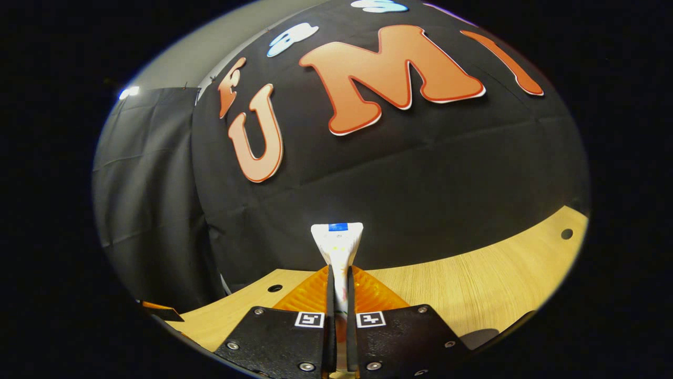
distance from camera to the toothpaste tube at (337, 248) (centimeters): 14.0
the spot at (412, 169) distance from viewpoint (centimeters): 28.8
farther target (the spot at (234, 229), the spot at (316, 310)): spot at (234, 229)
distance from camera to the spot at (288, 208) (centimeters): 44.9
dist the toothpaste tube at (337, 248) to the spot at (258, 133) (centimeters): 46.0
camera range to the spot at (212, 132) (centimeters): 56.3
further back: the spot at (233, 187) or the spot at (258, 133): spot at (233, 187)
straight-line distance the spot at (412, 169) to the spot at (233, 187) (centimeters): 60.9
